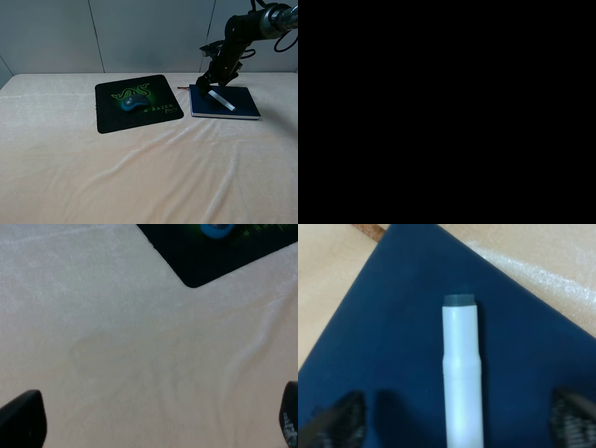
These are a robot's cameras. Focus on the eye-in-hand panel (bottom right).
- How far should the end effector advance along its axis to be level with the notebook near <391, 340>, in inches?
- 1.5in
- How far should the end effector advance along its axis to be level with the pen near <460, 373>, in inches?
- 0.8in
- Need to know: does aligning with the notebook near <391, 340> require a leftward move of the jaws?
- Yes
